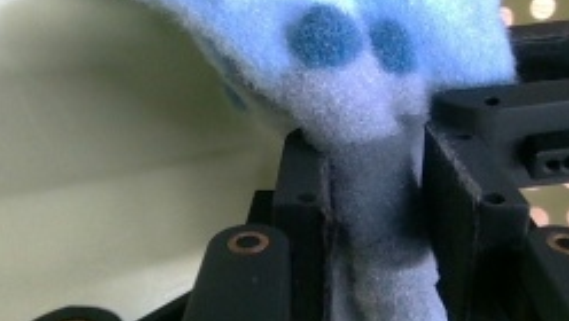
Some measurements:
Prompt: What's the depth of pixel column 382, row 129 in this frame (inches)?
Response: 3.4 inches

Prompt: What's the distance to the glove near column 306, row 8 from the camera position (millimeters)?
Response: 82 millimeters

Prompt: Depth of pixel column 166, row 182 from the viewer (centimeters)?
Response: 14.3 centimeters

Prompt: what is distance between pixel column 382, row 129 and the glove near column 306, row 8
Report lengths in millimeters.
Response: 25 millimeters

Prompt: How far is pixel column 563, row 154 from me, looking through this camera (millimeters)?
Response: 85 millimeters

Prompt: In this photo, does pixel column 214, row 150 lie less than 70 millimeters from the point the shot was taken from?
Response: No

